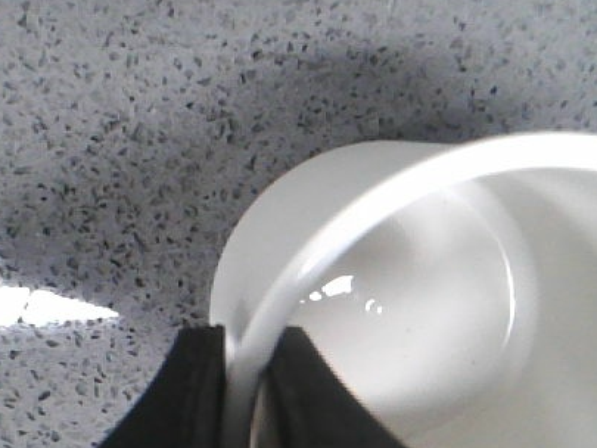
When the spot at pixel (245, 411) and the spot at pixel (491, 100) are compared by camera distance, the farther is the spot at pixel (491, 100).
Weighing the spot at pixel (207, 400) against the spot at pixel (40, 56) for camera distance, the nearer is the spot at pixel (207, 400).
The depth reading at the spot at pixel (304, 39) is 17.9 cm.
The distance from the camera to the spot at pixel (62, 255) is 17.6 cm.
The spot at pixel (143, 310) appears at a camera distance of 18.2 cm.
